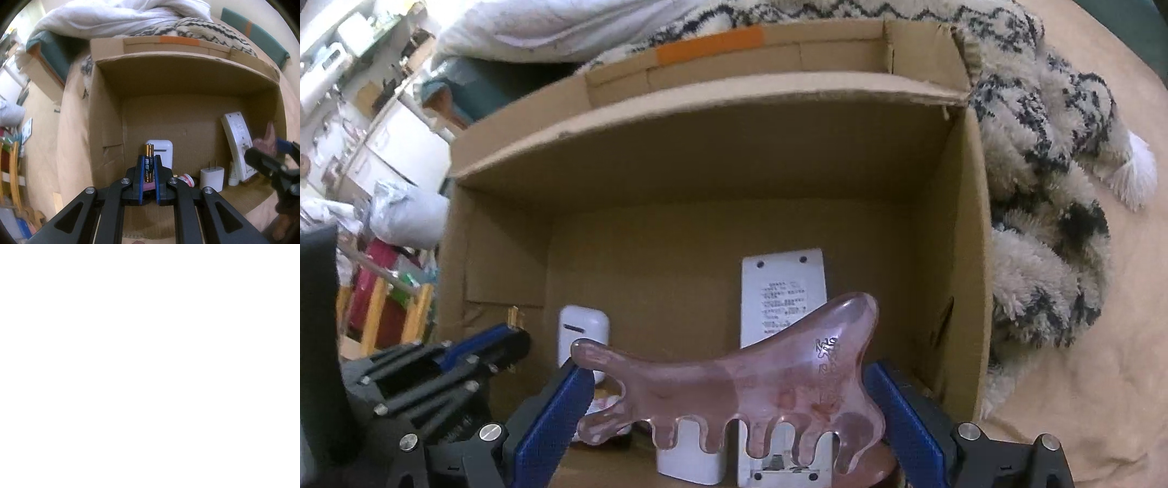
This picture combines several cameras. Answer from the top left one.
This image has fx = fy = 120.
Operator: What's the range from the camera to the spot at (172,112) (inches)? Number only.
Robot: 7.5
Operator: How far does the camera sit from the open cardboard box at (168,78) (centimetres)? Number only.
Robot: 13.6
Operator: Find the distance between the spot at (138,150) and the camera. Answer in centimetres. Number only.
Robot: 18.6
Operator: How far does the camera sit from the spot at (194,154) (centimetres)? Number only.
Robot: 18.3
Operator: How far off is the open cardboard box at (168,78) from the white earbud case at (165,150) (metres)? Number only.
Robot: 0.100
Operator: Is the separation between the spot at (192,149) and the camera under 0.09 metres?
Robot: No.
